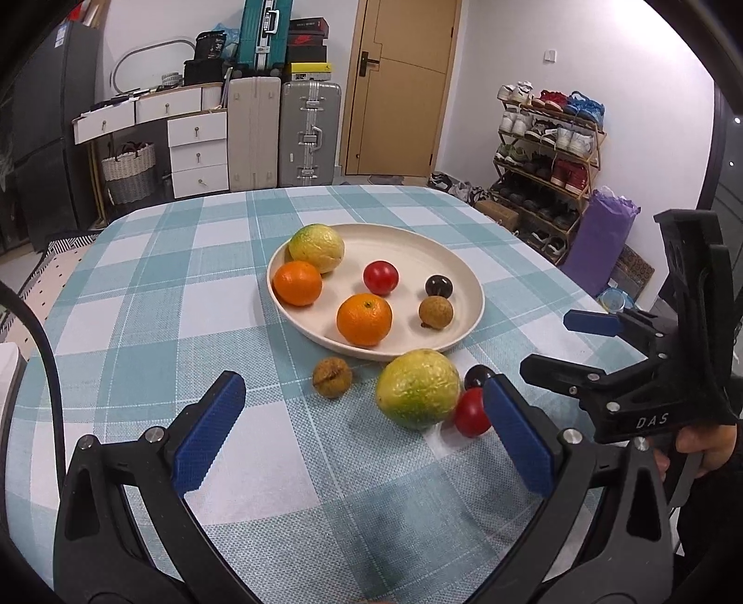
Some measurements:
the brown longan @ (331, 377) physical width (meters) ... 0.028
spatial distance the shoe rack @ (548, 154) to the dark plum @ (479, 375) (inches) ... 75.1
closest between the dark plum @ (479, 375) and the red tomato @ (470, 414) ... red tomato
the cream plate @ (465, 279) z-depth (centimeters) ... 30.3
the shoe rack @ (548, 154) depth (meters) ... 1.414
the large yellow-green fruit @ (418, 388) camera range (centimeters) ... 14.6
